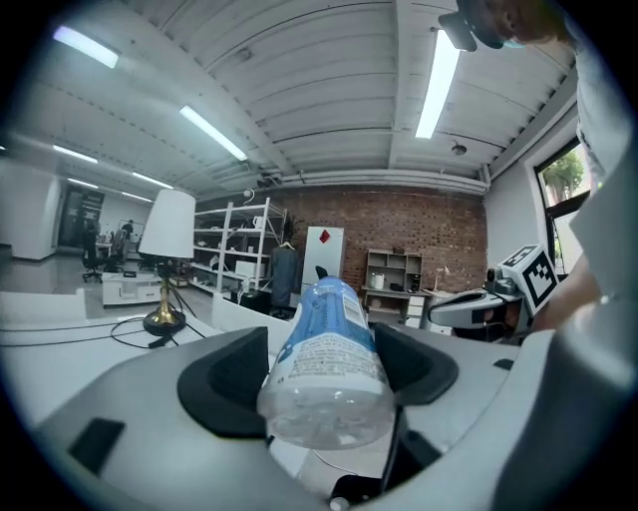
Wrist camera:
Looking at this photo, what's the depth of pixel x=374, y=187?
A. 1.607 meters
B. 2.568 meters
B.
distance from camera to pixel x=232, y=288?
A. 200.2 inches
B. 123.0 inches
B.
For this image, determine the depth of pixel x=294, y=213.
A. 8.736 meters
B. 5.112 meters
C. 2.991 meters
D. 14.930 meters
C.
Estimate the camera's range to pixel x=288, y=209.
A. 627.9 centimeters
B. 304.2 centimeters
B.
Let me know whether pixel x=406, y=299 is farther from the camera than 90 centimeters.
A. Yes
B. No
A.
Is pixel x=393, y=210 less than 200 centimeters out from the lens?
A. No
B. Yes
A.
